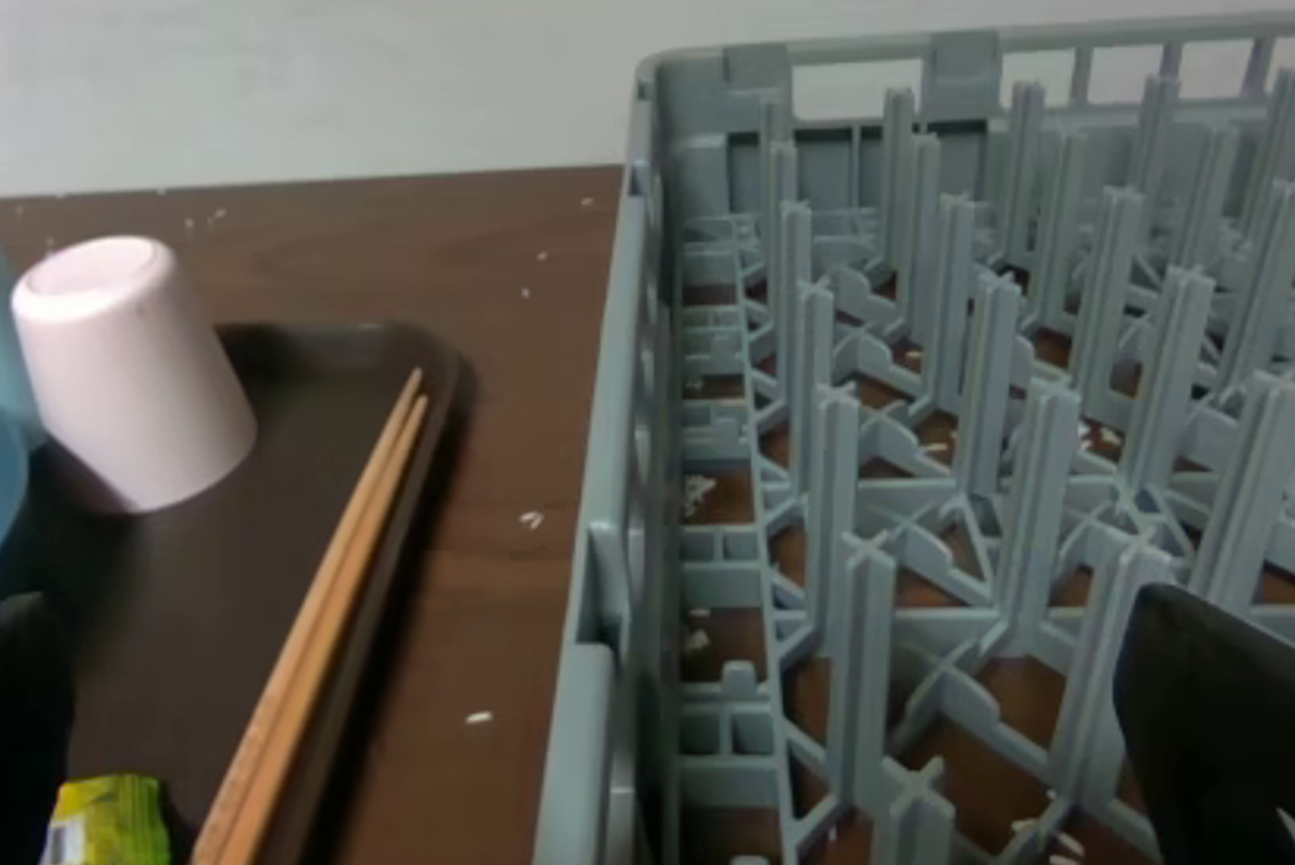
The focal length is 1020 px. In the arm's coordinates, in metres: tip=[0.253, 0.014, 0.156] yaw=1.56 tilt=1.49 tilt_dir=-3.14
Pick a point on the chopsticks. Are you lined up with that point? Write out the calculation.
Chopsticks: at (328, 627)
Spot straight below the gripper: below the picture
Offset right in the picture ≈ -0.103 m
Offset up in the picture ≈ 0.159 m
Picture right, in the arm's axes = (cos(yaw), sin(yaw)) = (cos(1.56), sin(1.56)) = (0.011, 1.000)
Picture up, in the arm's axes = (-sin(yaw), cos(yaw)) = (-1.000, 0.011)
Move = offset right * picture right + offset up * picture up = -0.103 * (0.011, 1.000) + 0.159 * (-1.000, 0.011) = (-0.160, -0.101) m
Goal = tip + move = (0.253, 0.014) + (-0.160, -0.101) = (0.093, -0.087) m
Distance to move = sqrt((-0.160)^2 + (-0.101)^2) = 0.189 m
Lined up (within 0.02 m)? 0.189 >= 0.02, so no
